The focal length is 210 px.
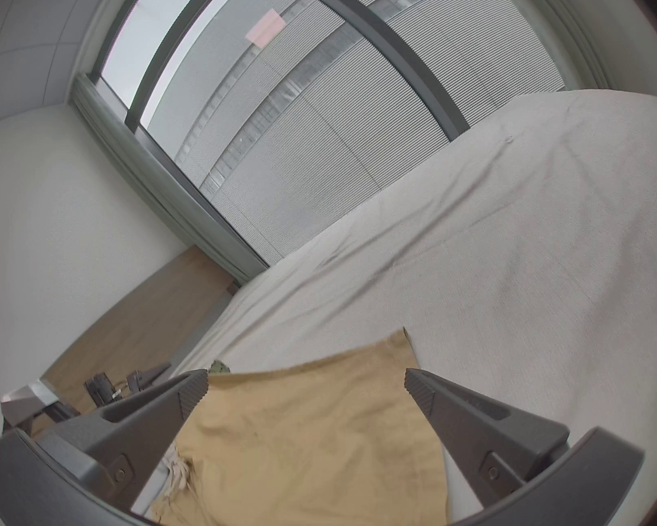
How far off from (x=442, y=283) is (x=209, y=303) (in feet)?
4.200

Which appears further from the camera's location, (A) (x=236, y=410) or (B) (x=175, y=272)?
(B) (x=175, y=272)

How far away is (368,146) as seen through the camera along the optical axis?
97.5 centimetres

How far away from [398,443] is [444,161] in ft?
2.489

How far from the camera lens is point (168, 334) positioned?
876 millimetres

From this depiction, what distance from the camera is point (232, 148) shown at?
1.084 meters

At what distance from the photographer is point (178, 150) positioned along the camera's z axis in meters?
1.126

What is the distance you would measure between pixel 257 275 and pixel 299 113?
1.006 metres

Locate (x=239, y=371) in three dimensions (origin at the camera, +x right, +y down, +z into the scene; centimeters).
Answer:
(-21.3, 26.5, 45.0)

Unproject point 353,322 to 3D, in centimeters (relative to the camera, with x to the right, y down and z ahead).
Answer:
(4.1, 9.5, 33.3)

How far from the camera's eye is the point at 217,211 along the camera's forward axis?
4.291 ft

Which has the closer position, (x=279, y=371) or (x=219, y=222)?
(x=279, y=371)

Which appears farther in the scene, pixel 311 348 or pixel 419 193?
pixel 419 193

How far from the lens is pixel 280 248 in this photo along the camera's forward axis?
1.336 m

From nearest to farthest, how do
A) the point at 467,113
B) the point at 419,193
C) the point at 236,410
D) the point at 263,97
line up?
the point at 236,410
the point at 419,193
the point at 467,113
the point at 263,97

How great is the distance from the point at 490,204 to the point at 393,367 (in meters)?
0.304

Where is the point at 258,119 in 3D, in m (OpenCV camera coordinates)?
(-0.366, -0.792, 0.984)

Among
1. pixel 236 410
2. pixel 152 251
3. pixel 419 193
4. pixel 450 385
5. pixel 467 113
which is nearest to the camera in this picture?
pixel 450 385

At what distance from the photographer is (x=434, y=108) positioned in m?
0.785

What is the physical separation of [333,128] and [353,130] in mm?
98

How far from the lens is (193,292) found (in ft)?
3.656

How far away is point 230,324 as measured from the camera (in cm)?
82.3

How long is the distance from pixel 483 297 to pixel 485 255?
7.1 cm
